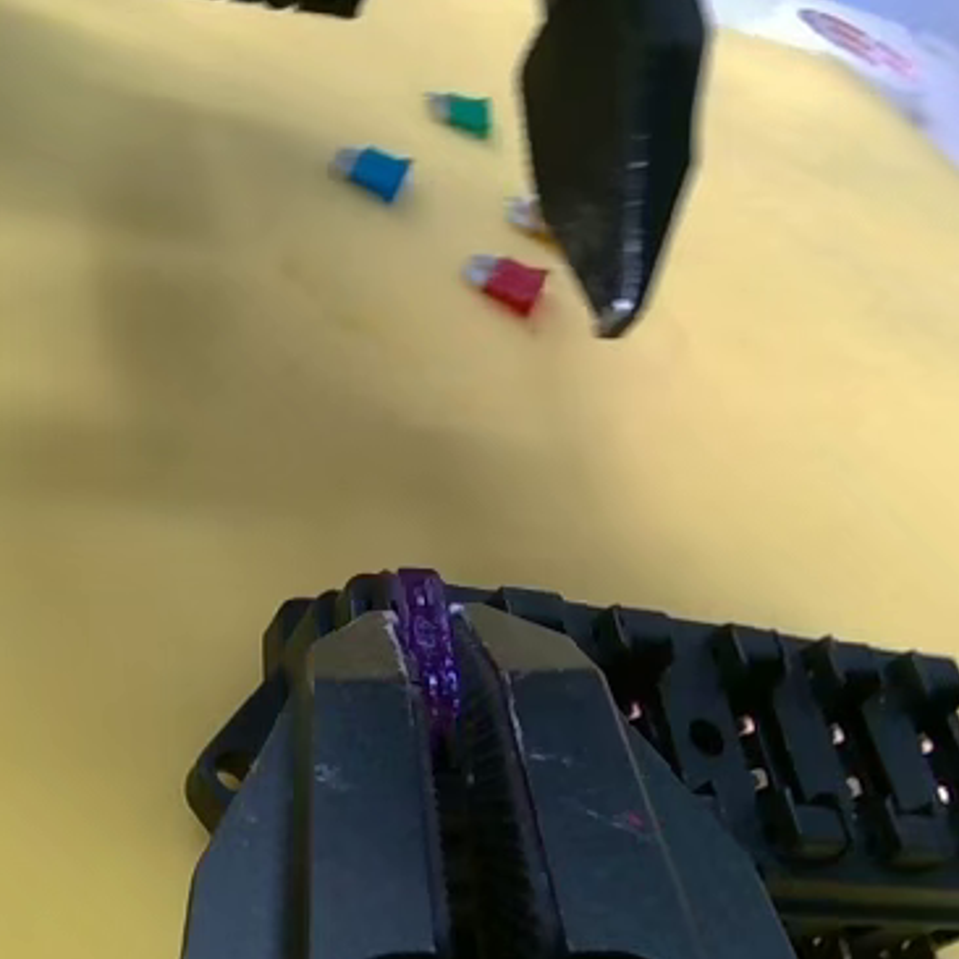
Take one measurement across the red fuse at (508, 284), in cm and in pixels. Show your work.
Real size ≈ 1.7 cm
Endpoints: (464, 270), (539, 295)
Size in pixels = √((539 - 464)² + (295 - 270)²) = 79 px
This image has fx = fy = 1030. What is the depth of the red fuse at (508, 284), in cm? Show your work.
Distance from the camera = focal length · real size / size in pixels = 1030 · 1.7 / 79 = 22.2 cm
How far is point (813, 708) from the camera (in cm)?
13.3
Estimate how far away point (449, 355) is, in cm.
19.7
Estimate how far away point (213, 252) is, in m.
0.193
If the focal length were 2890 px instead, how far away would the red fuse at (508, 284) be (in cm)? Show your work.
Distance from the camera = focal length · real size / size in pixels = 2890 · 1.7 / 79 = 62.2 cm
